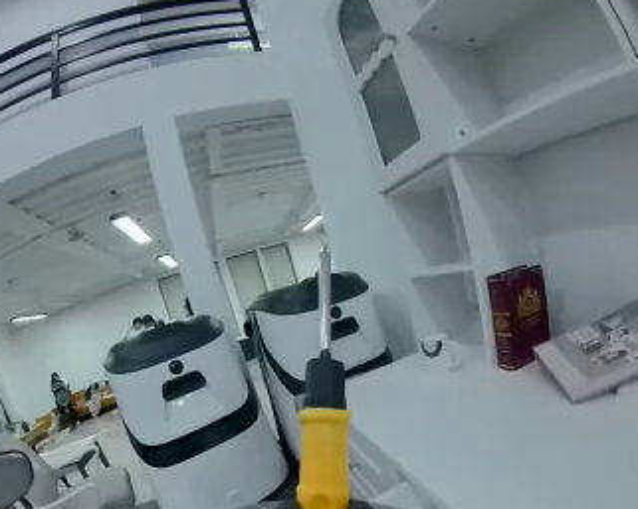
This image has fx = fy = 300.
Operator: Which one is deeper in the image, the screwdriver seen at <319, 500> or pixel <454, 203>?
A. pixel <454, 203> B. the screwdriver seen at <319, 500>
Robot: A. pixel <454, 203>
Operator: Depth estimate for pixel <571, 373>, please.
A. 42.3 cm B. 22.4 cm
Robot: A. 42.3 cm
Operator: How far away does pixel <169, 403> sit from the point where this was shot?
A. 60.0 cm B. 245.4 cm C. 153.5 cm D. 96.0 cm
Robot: D. 96.0 cm
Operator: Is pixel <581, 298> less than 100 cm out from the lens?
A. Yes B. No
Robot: A. Yes
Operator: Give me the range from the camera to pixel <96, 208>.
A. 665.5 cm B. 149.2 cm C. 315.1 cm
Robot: C. 315.1 cm
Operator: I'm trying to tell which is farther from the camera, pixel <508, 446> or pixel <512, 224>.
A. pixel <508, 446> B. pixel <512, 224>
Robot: B. pixel <512, 224>
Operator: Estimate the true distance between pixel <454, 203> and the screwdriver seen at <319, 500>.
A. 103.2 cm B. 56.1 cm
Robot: A. 103.2 cm
